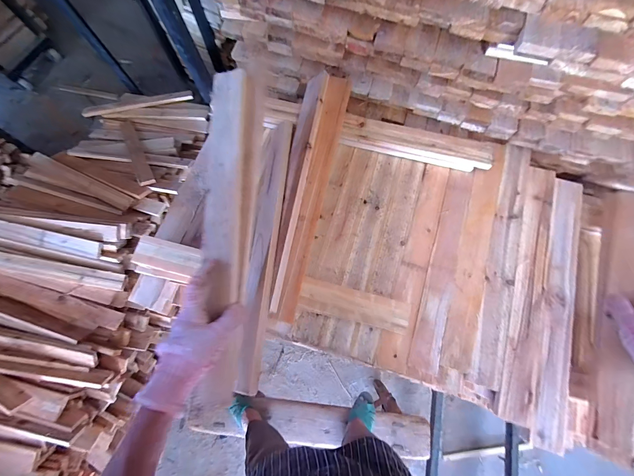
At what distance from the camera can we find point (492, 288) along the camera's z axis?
52.6 cm

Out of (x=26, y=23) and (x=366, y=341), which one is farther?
(x=26, y=23)

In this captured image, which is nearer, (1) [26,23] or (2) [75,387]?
(2) [75,387]

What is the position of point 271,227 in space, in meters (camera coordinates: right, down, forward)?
(-0.082, -0.019, 0.500)

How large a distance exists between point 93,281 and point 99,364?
0.250 meters

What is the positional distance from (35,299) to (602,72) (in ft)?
4.706

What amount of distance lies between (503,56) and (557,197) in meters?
0.298

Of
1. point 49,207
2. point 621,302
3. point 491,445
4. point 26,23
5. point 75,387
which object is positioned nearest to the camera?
point 621,302

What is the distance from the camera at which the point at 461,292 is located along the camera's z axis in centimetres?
52.7

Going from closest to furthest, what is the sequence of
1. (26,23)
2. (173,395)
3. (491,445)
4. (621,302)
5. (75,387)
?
(173,395)
(621,302)
(75,387)
(491,445)
(26,23)

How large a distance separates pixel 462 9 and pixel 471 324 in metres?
0.511

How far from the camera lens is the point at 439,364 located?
493 mm

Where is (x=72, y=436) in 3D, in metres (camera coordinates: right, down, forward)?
(-0.669, 0.543, 0.769)

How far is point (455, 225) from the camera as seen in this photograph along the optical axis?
565 mm

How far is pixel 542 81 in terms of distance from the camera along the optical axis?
0.461 metres

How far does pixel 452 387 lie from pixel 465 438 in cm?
134.7

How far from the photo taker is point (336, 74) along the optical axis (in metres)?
0.607

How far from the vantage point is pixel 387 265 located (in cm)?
54.6

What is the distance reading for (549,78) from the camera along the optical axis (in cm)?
46.5

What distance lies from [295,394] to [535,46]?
1663 mm

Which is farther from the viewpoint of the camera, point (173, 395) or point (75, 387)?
point (75, 387)

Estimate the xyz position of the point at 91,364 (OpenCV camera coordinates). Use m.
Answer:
(-0.656, 0.369, 0.816)

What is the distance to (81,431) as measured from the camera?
0.796 m
